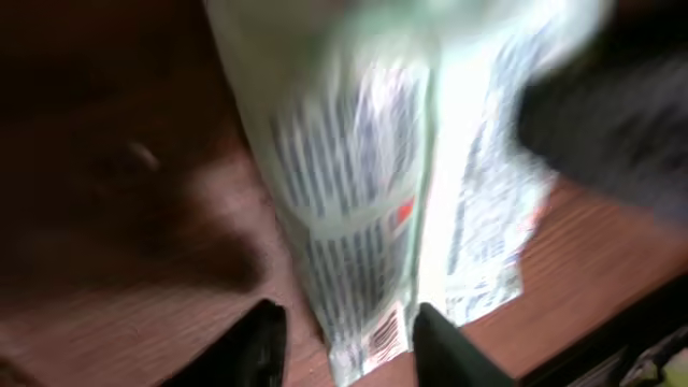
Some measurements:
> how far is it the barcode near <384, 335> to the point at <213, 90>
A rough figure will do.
The point at <213, 90> lies at a distance from the barcode near <384, 335> of about 4in.
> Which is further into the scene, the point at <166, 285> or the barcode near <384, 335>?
Of the two, the point at <166, 285> and the barcode near <384, 335>, the farther is the barcode near <384, 335>.
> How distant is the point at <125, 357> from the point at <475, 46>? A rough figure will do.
As the crow flies, the point at <475, 46> to the point at <125, 357> is 5in.
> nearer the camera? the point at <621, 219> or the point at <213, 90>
Measured from the camera, the closer of the point at <621, 219> and the point at <213, 90> is the point at <213, 90>.
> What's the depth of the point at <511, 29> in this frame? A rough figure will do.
The distance from the camera to the point at <511, 29> comes out to 3in.
